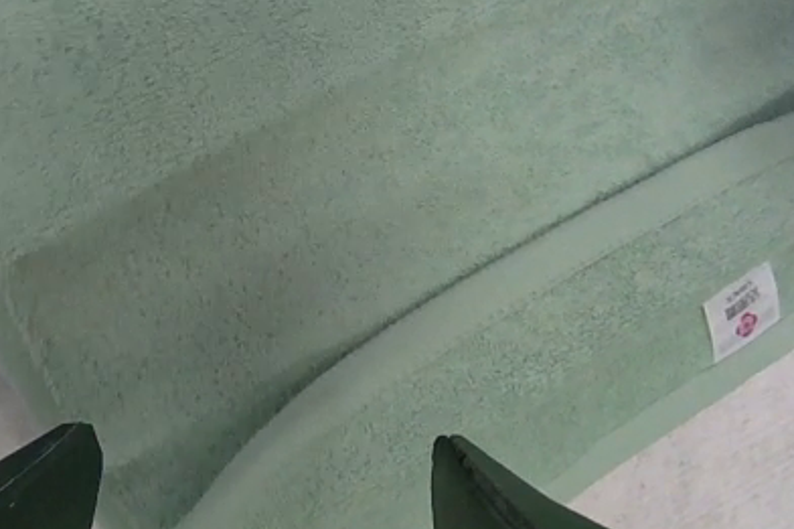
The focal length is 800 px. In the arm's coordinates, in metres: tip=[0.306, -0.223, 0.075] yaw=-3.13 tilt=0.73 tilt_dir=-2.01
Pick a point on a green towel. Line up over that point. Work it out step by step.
Green towel: pixel (203, 116)
Where the gripper would land: (186, 371)
Error right in the image ≈ 0.005 m
Error up in the image ≈ 0.062 m
Image right, in the arm's axes = (cos(yaw), sin(yaw)) = (cos(-3.13), sin(-3.13)) = (-1.000, -0.012)
Image up, in the arm's axes = (-sin(yaw), cos(yaw)) = (0.012, -1.000)
Move = error right × image right + error up × image up = 0.005 × (-1.000, -0.012) + 0.062 × (0.012, -1.000) = (-0.004, -0.062) m
Goal = tip + move = (0.306, -0.223) + (-0.004, -0.062) = (0.302, -0.285) m
Length of the move = √((-0.004)² + (-0.062)²) = 0.062 m
Already lined up (within 0.02 m)? 0.062 ≥ 0.02, so no
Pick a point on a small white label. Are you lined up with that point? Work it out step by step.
Small white label: pixel (744, 309)
Where the gripper would land: (186, 371)
Error right in the image ≈ 0.191 m
Error up in the image ≈ 0.006 m
Image right, in the arm's axes = (cos(yaw), sin(yaw)) = (cos(-3.13), sin(-3.13)) = (-1.000, -0.012)
Image up, in the arm's axes = (-sin(yaw), cos(yaw)) = (0.012, -1.000)
Move = error right × image right + error up × image up = 0.191 × (-1.000, -0.012) + 0.006 × (0.012, -1.000) = (-0.191, -0.008) m
Goal = tip + move = (0.306, -0.223) + (-0.191, -0.008) = (0.115, -0.231) m
Length of the move = √((-0.191)² + (-0.008)²) = 0.191 m
Lined up (within 0.02 m)? 0.191 ≥ 0.02, so no
